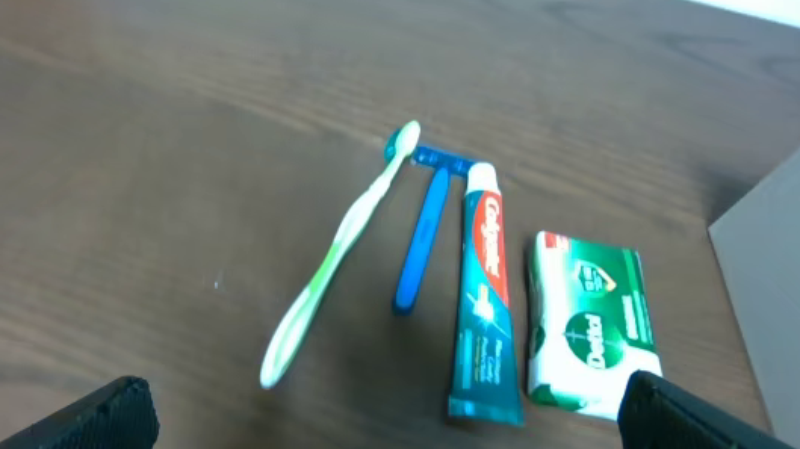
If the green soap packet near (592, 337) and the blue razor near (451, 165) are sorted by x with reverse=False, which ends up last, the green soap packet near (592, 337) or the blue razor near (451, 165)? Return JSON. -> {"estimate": "the green soap packet"}
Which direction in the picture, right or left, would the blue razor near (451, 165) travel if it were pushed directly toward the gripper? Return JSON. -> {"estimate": "left"}
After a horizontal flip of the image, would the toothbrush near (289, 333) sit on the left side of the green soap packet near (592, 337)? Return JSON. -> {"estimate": "no"}
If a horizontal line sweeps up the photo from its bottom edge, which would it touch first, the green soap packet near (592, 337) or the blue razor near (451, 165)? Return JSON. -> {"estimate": "the green soap packet"}
